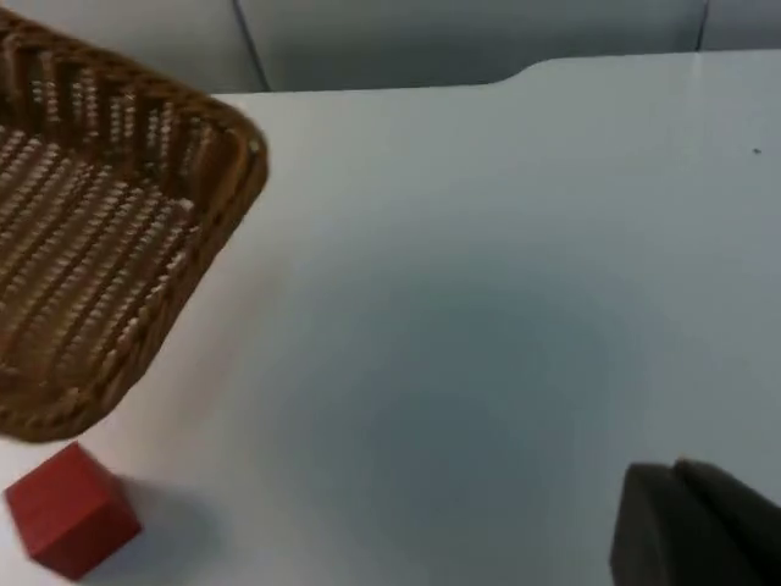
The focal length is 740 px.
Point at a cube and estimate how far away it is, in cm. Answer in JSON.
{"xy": [72, 510], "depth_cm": 41.3}
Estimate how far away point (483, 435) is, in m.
0.46
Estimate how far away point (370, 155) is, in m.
0.61
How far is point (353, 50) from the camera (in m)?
0.72
